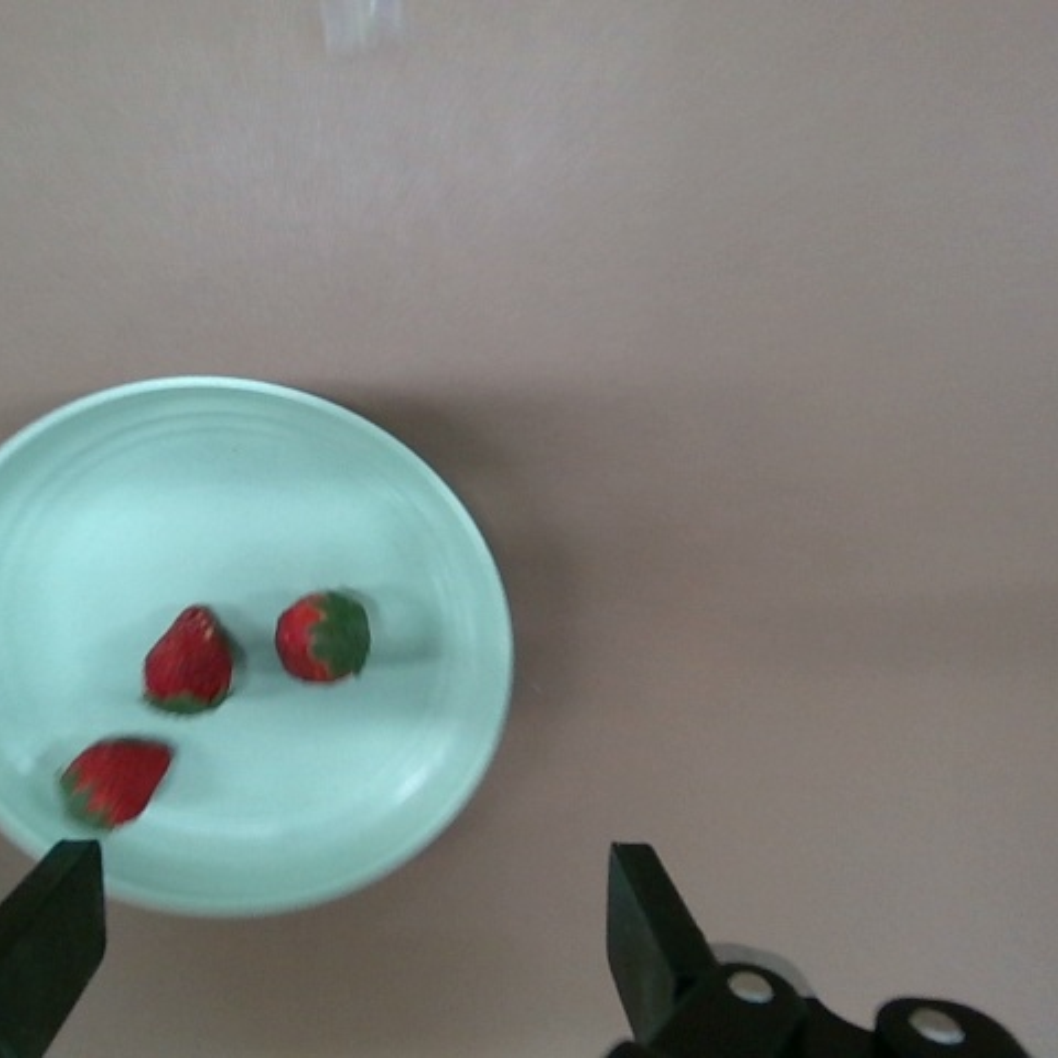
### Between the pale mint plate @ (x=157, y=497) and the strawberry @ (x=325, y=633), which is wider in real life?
the pale mint plate

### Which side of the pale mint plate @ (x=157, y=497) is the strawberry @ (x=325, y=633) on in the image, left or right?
right

